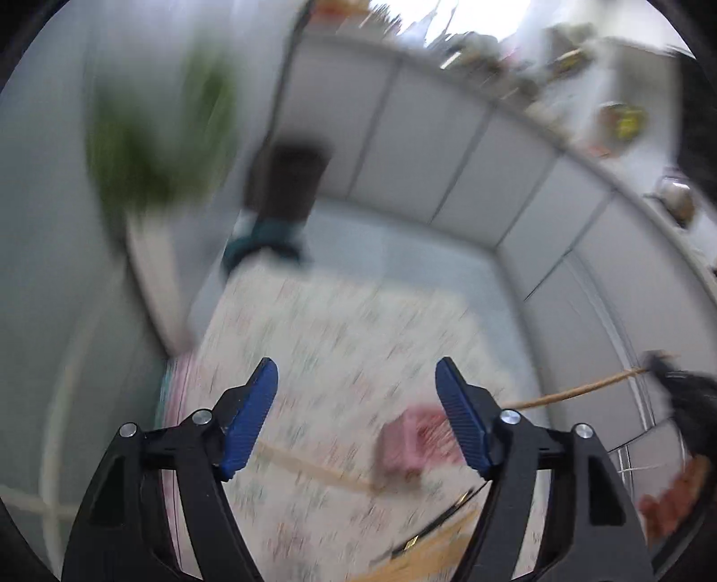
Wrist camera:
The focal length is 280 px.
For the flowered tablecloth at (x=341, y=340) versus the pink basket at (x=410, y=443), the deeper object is the flowered tablecloth.
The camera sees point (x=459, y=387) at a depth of 8.9 cm.
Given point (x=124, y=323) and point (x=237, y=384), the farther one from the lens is point (x=237, y=384).
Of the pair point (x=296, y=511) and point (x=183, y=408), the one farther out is point (x=183, y=408).
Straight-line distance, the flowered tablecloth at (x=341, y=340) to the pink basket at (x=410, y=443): 21.9 cm.
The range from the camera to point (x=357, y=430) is 36.4 cm.
